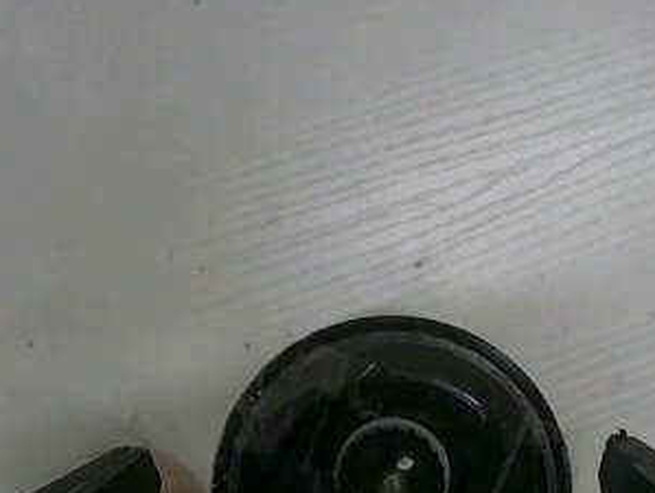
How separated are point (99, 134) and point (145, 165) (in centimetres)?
1.7

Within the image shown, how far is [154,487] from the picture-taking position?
0.150 meters

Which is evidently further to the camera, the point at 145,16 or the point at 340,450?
the point at 145,16

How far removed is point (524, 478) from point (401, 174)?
150 mm

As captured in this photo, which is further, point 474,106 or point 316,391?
point 474,106

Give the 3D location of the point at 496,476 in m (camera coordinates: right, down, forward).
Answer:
(0.028, 0.039, 0.140)

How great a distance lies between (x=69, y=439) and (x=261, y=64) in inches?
5.30

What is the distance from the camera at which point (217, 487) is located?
0.488ft

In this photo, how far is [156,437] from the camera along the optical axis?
0.915ft

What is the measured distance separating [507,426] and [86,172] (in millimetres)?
185

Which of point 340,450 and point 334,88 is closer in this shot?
point 340,450

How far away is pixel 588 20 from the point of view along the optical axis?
0.908 ft

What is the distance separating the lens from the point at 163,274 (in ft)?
0.922

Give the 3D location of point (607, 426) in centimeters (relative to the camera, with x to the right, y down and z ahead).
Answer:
(9.1, 5.8, 26.9)

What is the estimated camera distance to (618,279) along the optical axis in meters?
0.272

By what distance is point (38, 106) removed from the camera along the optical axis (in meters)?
0.287

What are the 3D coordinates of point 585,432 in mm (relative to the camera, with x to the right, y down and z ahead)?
(84, 60, 270)

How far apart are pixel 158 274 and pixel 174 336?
20 mm

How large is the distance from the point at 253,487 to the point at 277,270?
0.137 m

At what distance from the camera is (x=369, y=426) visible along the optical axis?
142mm

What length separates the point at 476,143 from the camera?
0.909 feet
